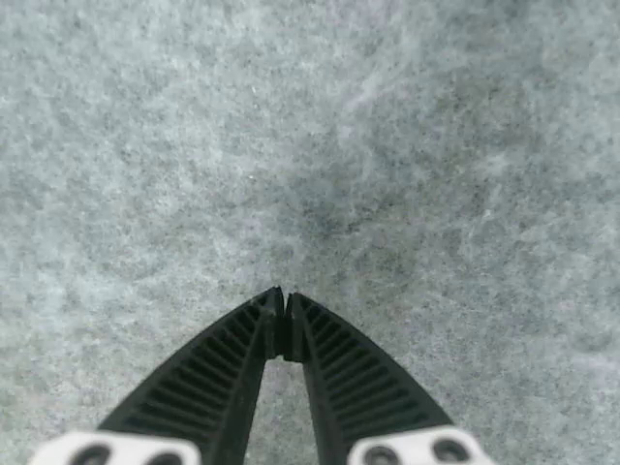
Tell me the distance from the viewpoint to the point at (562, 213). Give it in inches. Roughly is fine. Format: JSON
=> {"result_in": 5}
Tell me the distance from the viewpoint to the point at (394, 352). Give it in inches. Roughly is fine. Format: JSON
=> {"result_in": 6}
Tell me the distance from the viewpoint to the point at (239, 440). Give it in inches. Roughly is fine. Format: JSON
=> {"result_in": 3}
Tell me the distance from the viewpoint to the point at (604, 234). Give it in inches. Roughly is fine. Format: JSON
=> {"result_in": 5}
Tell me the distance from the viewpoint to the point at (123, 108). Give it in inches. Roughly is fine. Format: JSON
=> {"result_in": 5}
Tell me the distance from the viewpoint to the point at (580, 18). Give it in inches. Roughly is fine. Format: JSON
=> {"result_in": 5}
